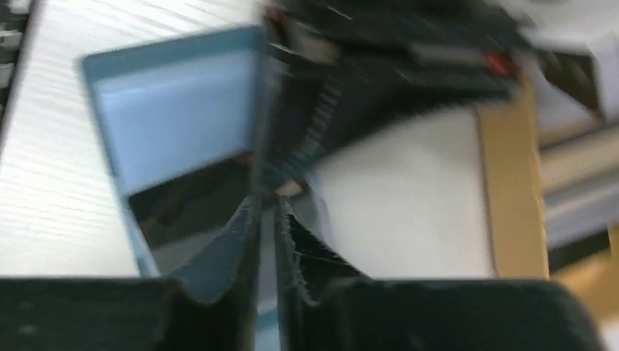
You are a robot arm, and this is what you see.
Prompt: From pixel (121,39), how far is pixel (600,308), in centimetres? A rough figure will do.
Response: 33 cm

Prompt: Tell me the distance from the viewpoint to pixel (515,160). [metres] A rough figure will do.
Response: 0.25 m

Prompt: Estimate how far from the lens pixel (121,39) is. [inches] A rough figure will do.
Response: 8 in

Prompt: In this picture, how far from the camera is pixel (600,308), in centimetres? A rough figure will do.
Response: 29 cm

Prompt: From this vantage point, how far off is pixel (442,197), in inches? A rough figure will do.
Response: 11 in

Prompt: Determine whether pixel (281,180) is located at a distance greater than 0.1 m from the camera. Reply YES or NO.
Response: YES

